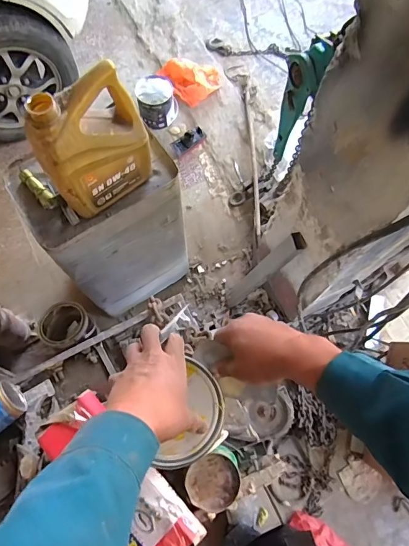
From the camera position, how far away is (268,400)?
0.549 m

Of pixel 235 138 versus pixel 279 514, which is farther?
pixel 235 138

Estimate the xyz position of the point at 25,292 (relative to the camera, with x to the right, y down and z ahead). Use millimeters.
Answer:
(-680, 74, 1530)

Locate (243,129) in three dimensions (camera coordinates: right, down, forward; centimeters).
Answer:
(16.5, -60.5, 170.2)

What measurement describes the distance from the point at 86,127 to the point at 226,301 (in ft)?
2.916

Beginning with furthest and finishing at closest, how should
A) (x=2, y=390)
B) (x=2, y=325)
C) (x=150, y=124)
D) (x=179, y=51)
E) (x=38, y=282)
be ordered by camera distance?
(x=179, y=51)
(x=150, y=124)
(x=38, y=282)
(x=2, y=325)
(x=2, y=390)

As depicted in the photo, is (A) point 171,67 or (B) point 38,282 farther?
(A) point 171,67

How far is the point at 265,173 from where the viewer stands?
5.351ft

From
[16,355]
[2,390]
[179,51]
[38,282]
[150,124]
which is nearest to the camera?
[2,390]

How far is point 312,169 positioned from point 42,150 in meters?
0.521

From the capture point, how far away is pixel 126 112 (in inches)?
30.27

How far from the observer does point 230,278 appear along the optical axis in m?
1.514

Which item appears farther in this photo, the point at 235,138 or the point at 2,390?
the point at 235,138

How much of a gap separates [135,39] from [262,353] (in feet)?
6.295

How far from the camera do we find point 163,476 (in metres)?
0.603

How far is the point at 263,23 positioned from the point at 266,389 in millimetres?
1982

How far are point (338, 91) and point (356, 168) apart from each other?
0.129 m

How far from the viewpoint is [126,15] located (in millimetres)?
1963

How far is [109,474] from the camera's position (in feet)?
1.157

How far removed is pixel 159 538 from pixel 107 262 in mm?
662

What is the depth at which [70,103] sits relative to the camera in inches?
26.70

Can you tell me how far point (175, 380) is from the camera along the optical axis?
1.562ft

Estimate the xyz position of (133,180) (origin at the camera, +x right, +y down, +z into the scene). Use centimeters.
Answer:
(-15.8, -20.5, 89.3)
